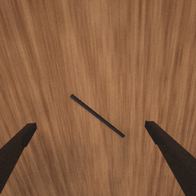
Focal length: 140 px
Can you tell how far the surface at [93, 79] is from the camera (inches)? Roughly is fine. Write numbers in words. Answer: Six inches.
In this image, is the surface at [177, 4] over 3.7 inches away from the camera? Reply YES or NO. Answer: YES.
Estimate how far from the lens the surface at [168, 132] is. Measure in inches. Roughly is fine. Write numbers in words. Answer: Seven inches.
